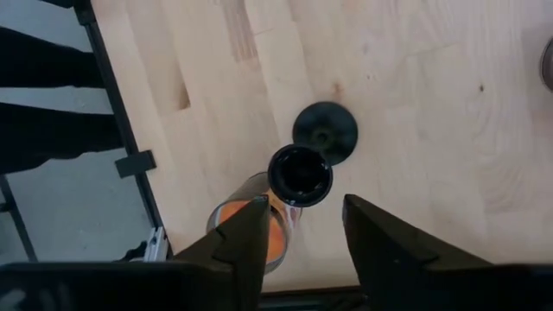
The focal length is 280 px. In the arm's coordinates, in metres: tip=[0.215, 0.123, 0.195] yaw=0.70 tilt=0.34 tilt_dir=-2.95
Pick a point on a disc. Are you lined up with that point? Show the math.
Disc: pixel (325, 125)
Spot straight below the gripper: (319, 181)
Error right in the image ≈ -0.018 m (as if seen from straight overhead; perspective puts the point's pixel right of the landing spot)
Error up in the image ≈ 0.015 m
Image right, in the arm's axes = (cos(yaw), sin(yaw)) = (cos(0.70), sin(0.70)) = (0.765, 0.644)
Image up, in the arm's axes = (-sin(yaw), cos(yaw)) = (-0.644, 0.765)
Move = error right × image right + error up × image up = -0.018 × (0.765, 0.644) + 0.015 × (-0.644, 0.765) = (-0.023, 0.000) m
Target = tip + move = (0.215, 0.123) + (-0.023, 0.000) = (0.192, 0.123) m
Length of the move = √((-0.023)² + 0.000²) = 0.023 m
Lined up (within 0.02 m)? 0.023 ≥ 0.02, so no
